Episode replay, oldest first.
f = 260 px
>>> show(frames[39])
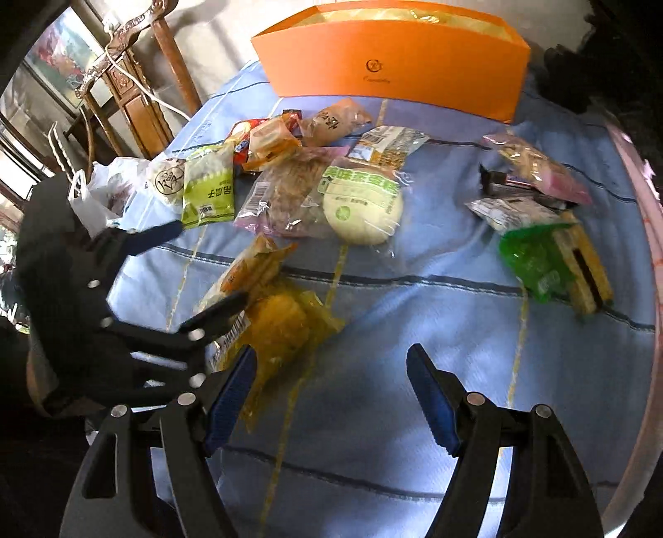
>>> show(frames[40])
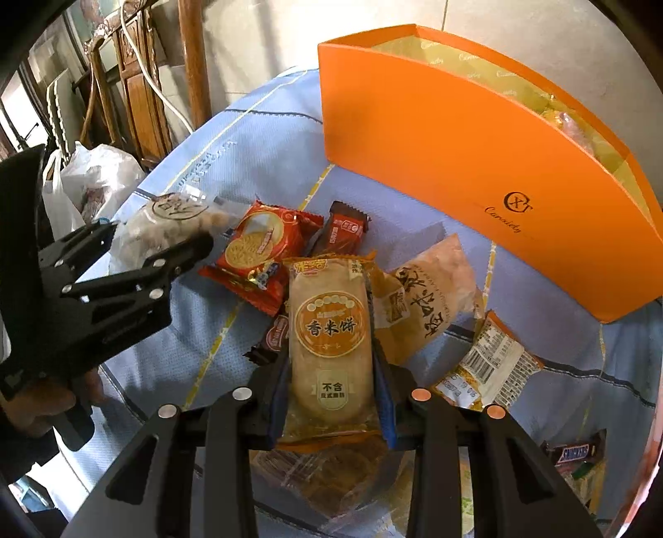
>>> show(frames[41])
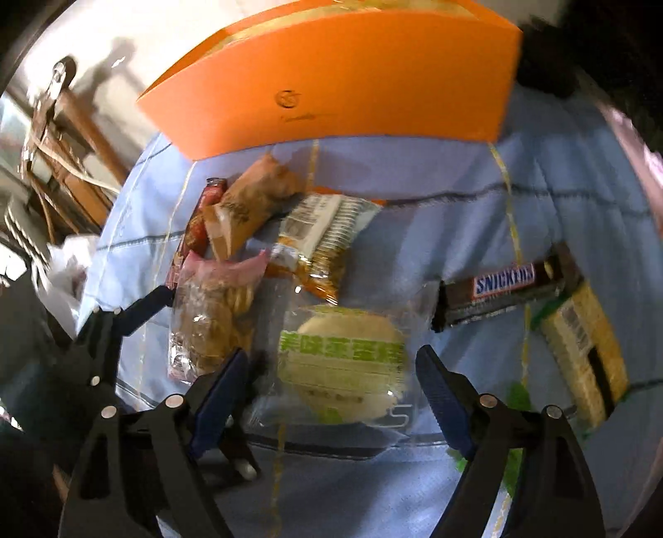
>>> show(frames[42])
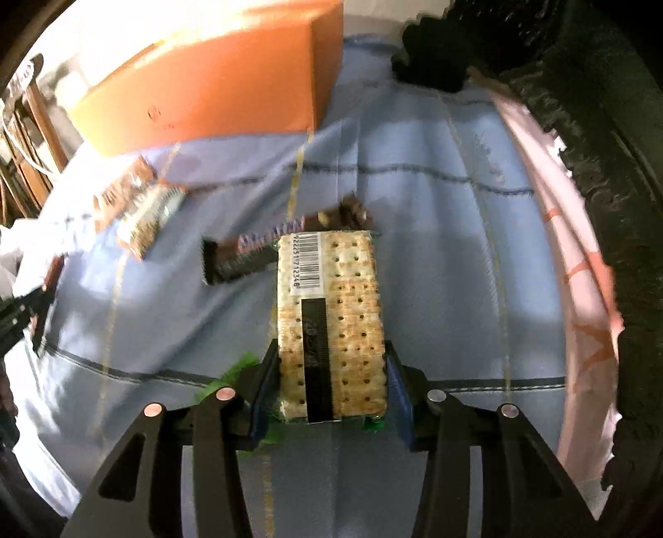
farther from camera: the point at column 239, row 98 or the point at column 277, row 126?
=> The point at column 277, row 126.
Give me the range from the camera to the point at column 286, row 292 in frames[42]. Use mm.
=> Around 115 millimetres.
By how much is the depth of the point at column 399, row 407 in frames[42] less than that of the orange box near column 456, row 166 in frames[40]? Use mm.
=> 67 millimetres.
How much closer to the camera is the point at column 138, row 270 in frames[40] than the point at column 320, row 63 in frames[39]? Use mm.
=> 123 millimetres.
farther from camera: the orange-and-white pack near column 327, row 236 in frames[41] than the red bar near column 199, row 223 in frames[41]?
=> No.
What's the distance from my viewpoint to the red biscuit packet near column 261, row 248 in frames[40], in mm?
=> Around 153 millimetres.
